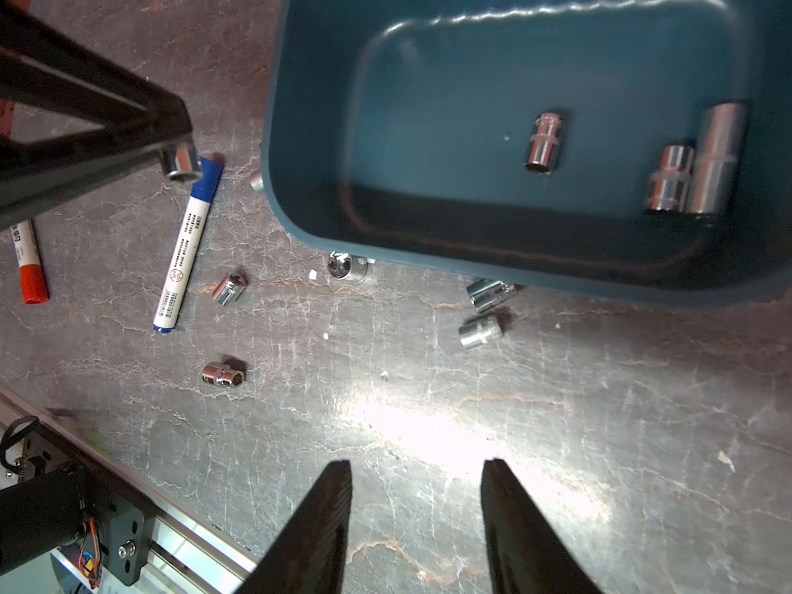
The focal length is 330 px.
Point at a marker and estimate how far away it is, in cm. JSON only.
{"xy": [211, 174], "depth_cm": 27.5}
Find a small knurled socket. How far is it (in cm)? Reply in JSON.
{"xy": [221, 374], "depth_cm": 26.1}
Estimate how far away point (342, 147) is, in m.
0.23
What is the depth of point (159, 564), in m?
0.30
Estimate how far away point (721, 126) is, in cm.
15.4
